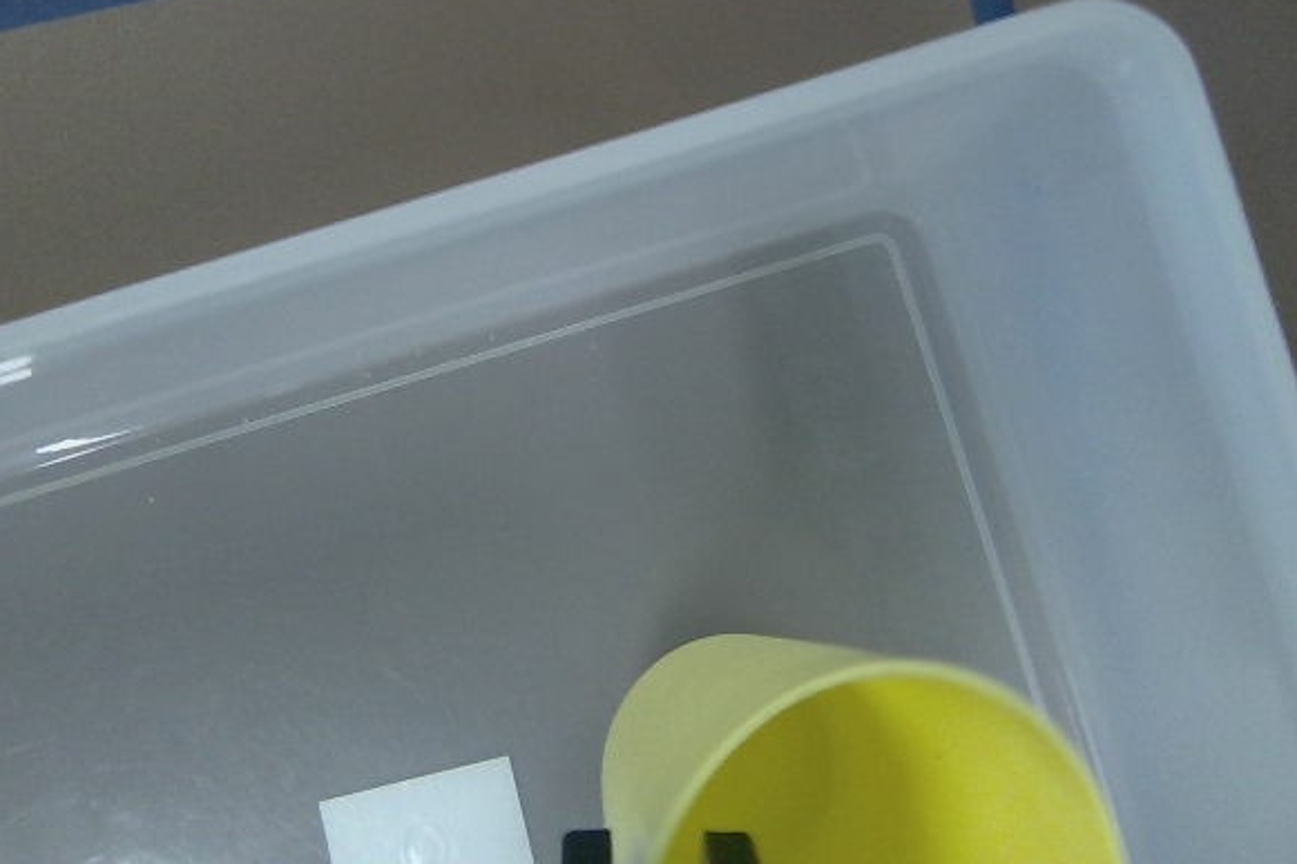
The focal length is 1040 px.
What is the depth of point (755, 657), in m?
0.208
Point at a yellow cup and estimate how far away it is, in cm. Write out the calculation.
Pixel: (873, 775)
Opposite edges: (606, 749), (1074, 749)
Apparent size = 1074 - 606 = 468 px
Physical size ~ 9.3 cm
Depth = focal length * physical size / apparent size = 1040 * 9.3 / 468 = 20.7 cm
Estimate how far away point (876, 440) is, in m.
0.242
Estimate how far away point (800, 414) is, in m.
0.243
